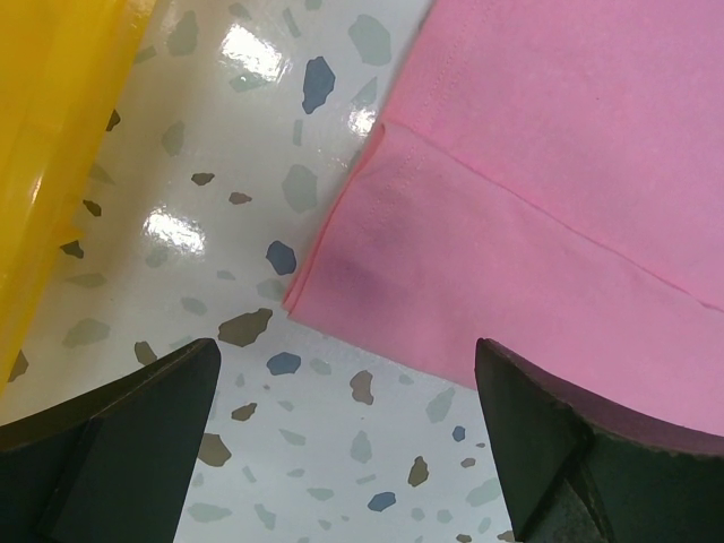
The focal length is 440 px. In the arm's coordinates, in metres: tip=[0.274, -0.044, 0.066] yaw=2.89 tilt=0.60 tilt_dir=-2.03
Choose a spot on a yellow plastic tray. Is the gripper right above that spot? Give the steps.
Yellow plastic tray: at (66, 50)
Spot straight below the gripper: (332, 296)
Offset right in the image: about -0.070 m
Offset up in the image: about 0.086 m
Image right, in the arm's axes = (cos(yaw), sin(yaw)) = (cos(2.89), sin(2.89)) = (-0.969, 0.249)
Image up, in the arm's axes = (-sin(yaw), cos(yaw)) = (-0.249, -0.969)
Move = offset right * image right + offset up * image up = -0.070 * (-0.969, 0.249) + 0.086 * (-0.249, -0.969) = (0.046, -0.101) m
New position = tip + move = (0.274, -0.044) + (0.046, -0.101) = (0.320, -0.145) m
Distance to move = sqrt(0.046^2 + (-0.101)^2) = 0.111 m
Lined up (within 0.02 m)? 0.111 >= 0.02, so no
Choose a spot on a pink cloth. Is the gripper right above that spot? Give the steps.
Pink cloth: at (532, 203)
Spot straight below the gripper: (332, 296)
Offset right in the image: about 0.094 m
Offset up in the image: about 0.043 m
Image right, in the arm's axes = (cos(yaw), sin(yaw)) = (cos(2.89), sin(2.89)) = (-0.969, 0.249)
Image up, in the arm's axes = (-sin(yaw), cos(yaw)) = (-0.249, -0.969)
Move = offset right * image right + offset up * image up = 0.094 * (-0.969, 0.249) + 0.043 * (-0.249, -0.969) = (-0.102, -0.018) m
New position = tip + move = (0.274, -0.044) + (-0.102, -0.018) = (0.172, -0.062) m
Distance to move = sqrt((-0.102)^2 + (-0.018)^2) = 0.104 m
Lined up (within 0.02 m)? 0.104 >= 0.02, so no
